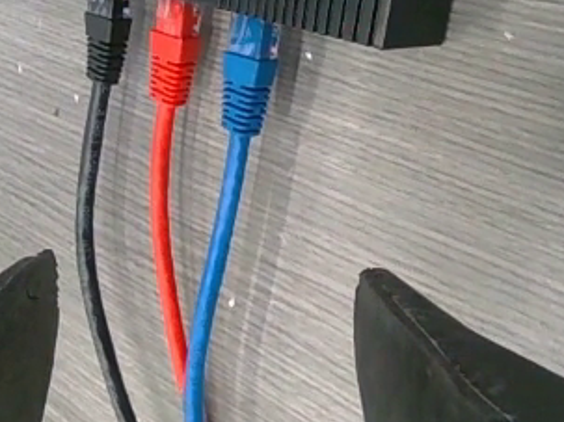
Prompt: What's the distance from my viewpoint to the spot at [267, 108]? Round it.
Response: 22 cm

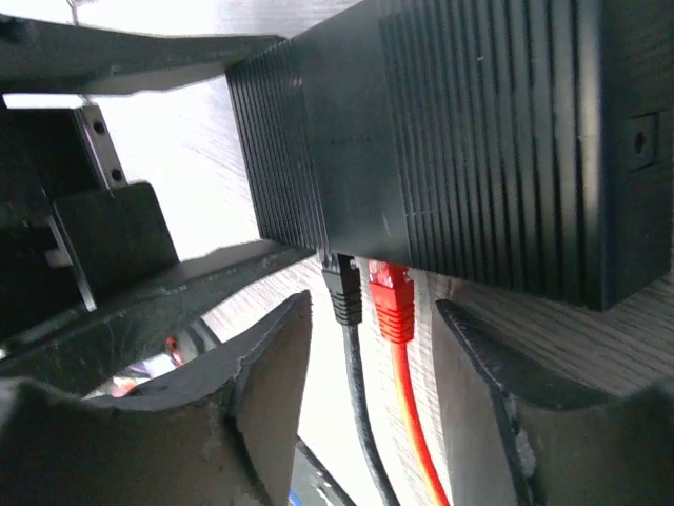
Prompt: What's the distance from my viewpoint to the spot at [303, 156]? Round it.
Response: 14 cm

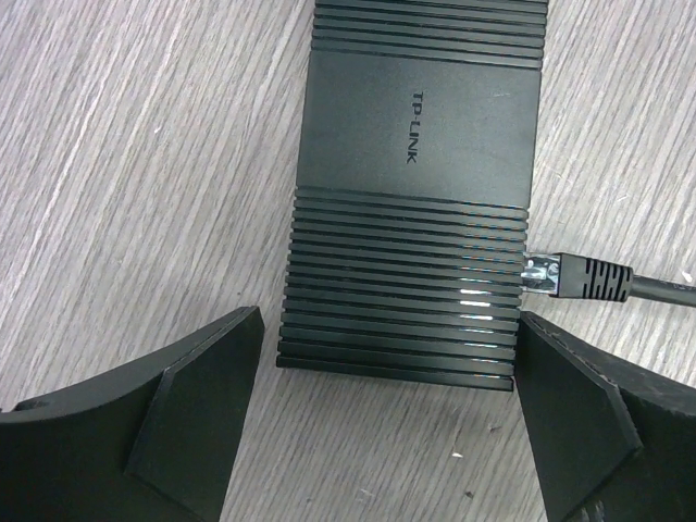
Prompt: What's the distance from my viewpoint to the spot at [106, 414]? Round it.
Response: 7 cm

